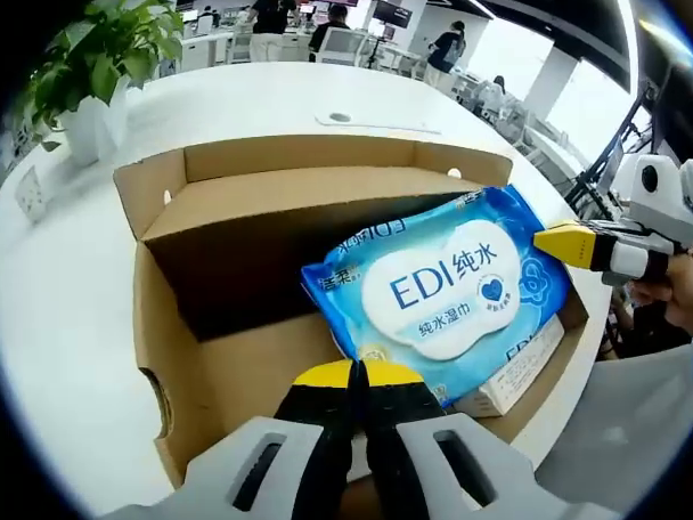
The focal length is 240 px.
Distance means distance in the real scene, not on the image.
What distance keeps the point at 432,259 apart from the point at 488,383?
85 mm

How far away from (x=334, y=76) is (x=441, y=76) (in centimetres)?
336.0

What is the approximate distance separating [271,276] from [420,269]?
0.304 ft

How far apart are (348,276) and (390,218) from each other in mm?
49

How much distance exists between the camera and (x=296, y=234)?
0.134m

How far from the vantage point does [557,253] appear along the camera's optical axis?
0.375 feet

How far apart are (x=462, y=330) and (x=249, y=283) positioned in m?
0.133

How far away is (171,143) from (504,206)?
434 millimetres

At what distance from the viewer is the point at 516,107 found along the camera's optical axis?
3073mm

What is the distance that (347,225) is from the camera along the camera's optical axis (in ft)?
0.477

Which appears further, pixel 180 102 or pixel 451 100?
pixel 451 100

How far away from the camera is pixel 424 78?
2789mm

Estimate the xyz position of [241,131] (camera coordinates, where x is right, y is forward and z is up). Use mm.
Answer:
(-167, 311, 197)

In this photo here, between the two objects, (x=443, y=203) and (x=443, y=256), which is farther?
(x=443, y=203)

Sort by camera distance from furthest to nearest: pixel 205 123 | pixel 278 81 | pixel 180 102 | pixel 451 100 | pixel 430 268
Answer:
pixel 451 100 → pixel 278 81 → pixel 180 102 → pixel 205 123 → pixel 430 268

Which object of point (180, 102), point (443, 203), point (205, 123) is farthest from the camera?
point (180, 102)

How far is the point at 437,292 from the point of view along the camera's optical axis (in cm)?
13.2

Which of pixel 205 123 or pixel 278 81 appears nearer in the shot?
pixel 205 123

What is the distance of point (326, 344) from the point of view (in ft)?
0.562

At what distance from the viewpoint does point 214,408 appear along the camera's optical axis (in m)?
0.116

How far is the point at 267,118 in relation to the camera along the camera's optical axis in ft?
1.137

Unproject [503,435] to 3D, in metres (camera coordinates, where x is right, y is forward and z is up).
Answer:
(0.078, 0.079, -0.091)

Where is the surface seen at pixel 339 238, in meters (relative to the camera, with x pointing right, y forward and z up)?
(-0.005, 0.152, 0.013)
